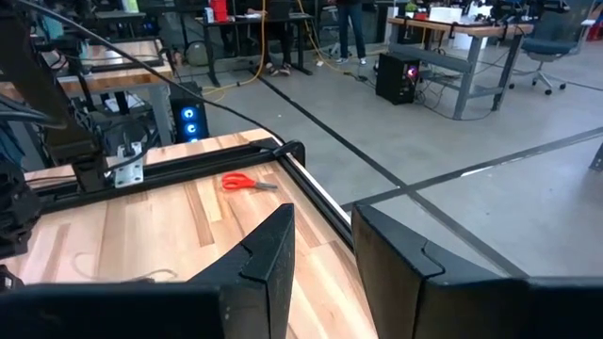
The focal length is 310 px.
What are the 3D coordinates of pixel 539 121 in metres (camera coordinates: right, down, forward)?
(2.404, -0.467, 3.048)

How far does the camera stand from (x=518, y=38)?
296.7 cm

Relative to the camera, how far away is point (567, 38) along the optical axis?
300.0cm

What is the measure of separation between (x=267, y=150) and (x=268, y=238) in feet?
2.10

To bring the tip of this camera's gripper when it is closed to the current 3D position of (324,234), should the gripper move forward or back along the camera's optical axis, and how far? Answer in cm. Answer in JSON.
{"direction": "forward", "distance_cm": 39.6}

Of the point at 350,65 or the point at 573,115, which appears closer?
the point at 573,115

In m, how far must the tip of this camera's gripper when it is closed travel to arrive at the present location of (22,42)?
0.44

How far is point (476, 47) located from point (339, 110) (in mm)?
1391

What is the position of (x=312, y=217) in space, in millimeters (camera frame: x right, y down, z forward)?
(22, 87, 540)

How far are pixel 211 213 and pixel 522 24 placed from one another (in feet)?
11.23

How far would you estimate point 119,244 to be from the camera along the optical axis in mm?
488

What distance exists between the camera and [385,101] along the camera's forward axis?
356.7 centimetres

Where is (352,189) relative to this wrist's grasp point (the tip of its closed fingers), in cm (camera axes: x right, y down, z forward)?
(34.6, 12.9, 195.6)

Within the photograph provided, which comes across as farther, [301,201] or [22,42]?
[301,201]

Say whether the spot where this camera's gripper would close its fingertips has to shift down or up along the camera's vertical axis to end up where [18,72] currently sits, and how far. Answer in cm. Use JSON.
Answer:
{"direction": "up", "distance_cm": 13.6}

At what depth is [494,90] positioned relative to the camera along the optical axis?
3175mm

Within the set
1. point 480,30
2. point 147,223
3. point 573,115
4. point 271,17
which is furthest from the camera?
point 271,17

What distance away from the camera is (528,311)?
0.04m

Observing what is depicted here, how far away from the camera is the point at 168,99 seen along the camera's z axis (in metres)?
2.18

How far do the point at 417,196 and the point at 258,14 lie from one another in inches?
124.76

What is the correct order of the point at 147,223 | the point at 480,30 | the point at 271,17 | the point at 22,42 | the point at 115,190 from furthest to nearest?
the point at 271,17
the point at 480,30
the point at 115,190
the point at 147,223
the point at 22,42

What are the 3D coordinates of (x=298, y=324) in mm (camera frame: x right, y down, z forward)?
(-2, 191, 372)

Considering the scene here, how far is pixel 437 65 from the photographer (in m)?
3.22

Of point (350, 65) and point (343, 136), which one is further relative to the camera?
point (350, 65)

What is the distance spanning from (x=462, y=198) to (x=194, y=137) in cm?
194.0

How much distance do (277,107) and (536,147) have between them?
8.037 ft

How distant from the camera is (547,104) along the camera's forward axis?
3.43 meters
